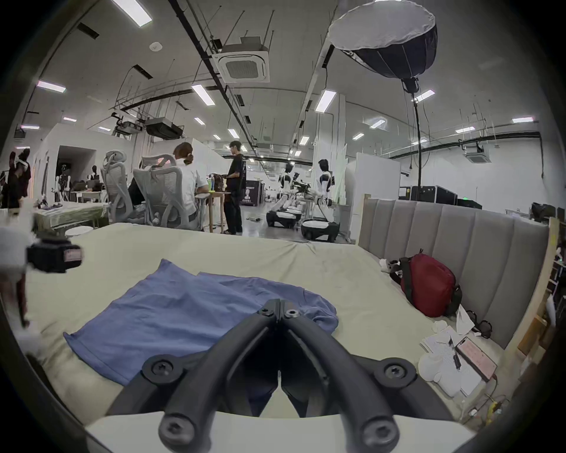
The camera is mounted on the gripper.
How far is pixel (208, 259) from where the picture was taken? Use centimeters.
65.1 cm

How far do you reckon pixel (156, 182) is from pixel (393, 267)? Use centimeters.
159.0 cm

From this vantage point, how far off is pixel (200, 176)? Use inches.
61.4 in

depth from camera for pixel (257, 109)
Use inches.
256.2 in

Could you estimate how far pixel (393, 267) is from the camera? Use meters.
0.590 m

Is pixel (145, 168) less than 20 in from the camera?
No

